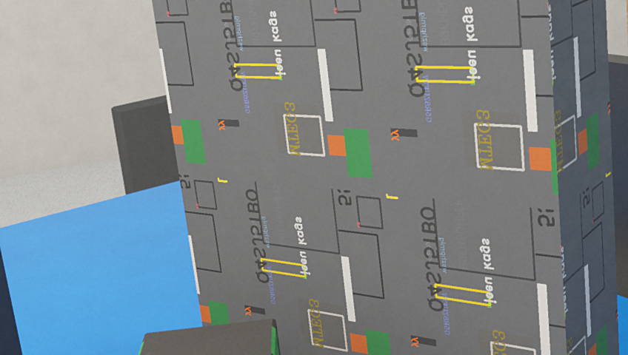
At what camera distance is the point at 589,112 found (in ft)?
1.354

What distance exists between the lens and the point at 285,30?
0.444m

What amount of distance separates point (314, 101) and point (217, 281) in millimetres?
114

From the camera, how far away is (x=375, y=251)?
451 mm

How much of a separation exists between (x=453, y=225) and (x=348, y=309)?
0.071 meters

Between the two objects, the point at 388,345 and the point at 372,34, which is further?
the point at 388,345

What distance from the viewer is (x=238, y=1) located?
45.4 cm

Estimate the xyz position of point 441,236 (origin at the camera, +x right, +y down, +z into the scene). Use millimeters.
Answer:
(51, 24, 429)

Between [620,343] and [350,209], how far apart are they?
0.821 feet

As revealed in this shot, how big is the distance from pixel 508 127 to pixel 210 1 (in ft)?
0.476

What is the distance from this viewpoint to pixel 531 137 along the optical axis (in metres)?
0.394

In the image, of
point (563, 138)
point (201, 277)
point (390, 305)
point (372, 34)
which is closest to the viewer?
point (563, 138)

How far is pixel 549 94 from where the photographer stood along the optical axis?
15.14 inches

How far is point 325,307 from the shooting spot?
477mm

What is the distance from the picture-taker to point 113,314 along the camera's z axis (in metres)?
0.754

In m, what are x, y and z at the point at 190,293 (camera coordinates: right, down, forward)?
(-0.089, 0.084, 0.776)

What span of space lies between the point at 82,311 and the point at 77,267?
98mm

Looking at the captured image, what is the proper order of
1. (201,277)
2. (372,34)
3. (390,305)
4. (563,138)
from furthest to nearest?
(201,277)
(390,305)
(372,34)
(563,138)

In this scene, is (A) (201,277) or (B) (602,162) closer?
(B) (602,162)

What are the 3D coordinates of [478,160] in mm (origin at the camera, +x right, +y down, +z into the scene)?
(62, -7, 409)

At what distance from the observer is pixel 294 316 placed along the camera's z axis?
0.489 meters

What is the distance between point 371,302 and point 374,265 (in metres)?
0.018
